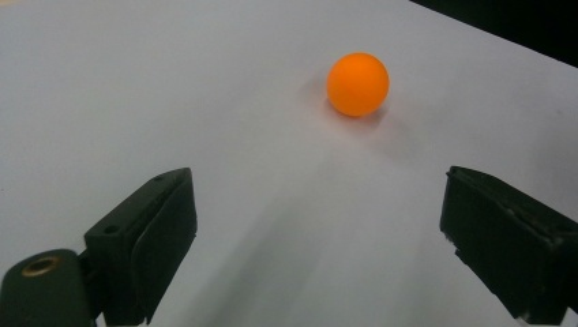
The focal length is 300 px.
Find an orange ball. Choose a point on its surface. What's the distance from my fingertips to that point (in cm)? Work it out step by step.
Where the fingertips would meet: at (314, 183), depth ≈ 11.4 cm
Orange ball: at (357, 78), depth ≈ 17.7 cm
Forward = object depth - fingertip depth = 17.7 - 11.4 = 6.3 cm
Right of the fingertips ≈ 3.1 cm
Down from the fingertips ≈ -5.9 cm
Total distance = sqrt(forward^2 + right^2 + down^2) = sqrt(6.3^2 + 3.1^2 + (-5.9)^2) = 9.2 cm
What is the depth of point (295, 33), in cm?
25.4
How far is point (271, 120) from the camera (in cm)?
19.1
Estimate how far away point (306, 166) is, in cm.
17.3
